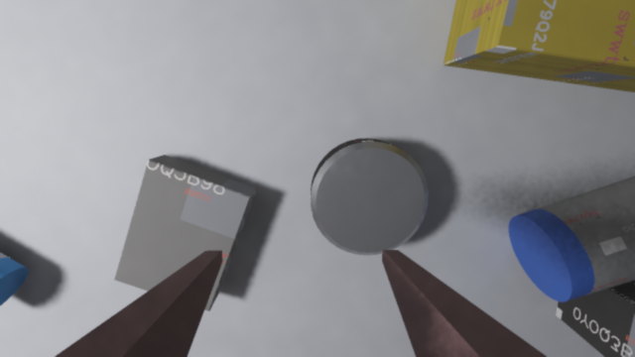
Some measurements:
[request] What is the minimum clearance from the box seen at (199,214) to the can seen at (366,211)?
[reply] 4.3 cm
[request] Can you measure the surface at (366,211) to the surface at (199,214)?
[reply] 12.2 cm
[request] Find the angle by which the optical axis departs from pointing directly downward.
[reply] 12°
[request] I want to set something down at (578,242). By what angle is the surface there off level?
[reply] 37°
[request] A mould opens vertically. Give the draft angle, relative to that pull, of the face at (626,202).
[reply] 27°
